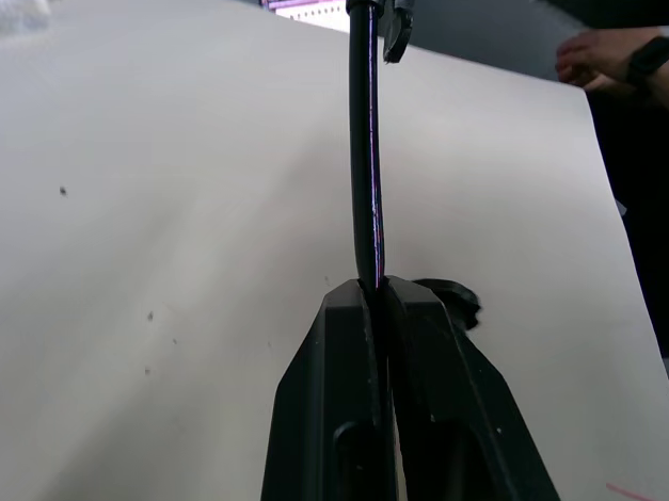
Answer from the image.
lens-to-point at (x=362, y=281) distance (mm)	95
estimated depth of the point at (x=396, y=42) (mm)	105
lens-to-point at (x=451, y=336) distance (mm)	70
